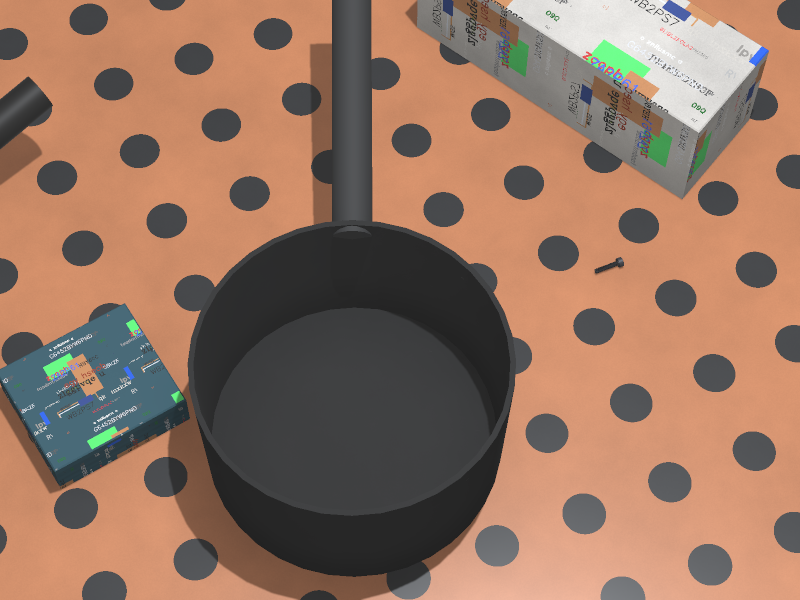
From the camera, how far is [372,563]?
3.541ft

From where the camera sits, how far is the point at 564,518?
3.651ft

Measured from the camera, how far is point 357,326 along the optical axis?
1.163 meters

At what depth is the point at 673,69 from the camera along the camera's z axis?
1161mm

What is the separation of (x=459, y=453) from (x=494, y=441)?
0.311ft

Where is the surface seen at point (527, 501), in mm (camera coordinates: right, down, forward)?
(70, 111, 1117)

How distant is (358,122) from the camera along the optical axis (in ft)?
3.634

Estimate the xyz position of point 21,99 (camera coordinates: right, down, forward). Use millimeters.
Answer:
(-215, -114, 1151)

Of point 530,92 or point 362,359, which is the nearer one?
point 362,359

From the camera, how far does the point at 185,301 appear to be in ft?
3.851

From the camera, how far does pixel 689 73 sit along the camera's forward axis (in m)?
1.160

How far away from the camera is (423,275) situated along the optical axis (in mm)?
1117

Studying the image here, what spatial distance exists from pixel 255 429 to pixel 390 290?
109 millimetres

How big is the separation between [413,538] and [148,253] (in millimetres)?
251

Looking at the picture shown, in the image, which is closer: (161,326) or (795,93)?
(161,326)

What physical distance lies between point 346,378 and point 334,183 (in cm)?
11.7

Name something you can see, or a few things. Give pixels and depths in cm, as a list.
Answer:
- pot [352,370]: 114.9 cm
